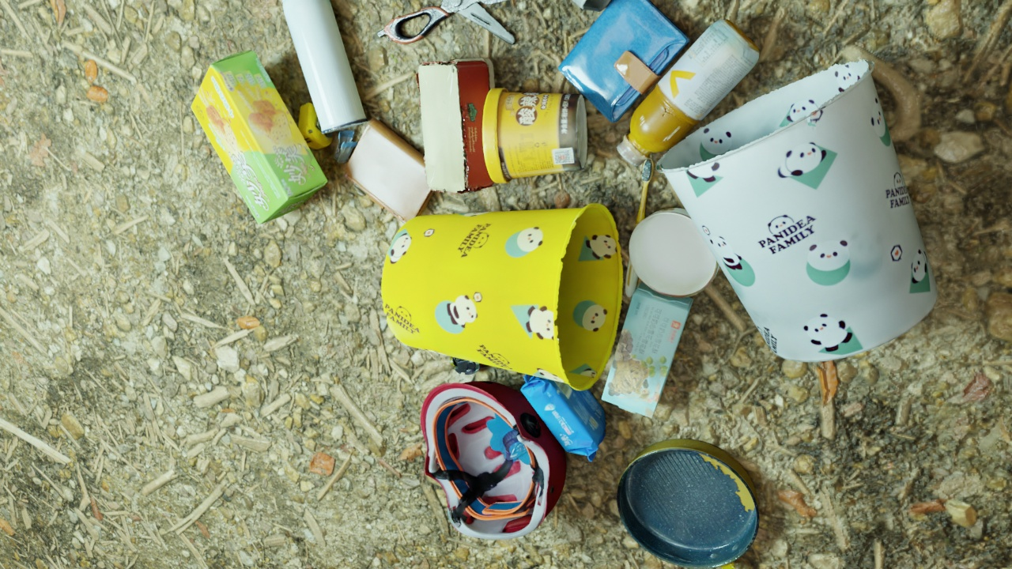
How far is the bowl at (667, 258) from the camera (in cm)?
90.7
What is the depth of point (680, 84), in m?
0.817
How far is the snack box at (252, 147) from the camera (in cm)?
105.4
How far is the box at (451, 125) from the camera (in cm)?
94.8
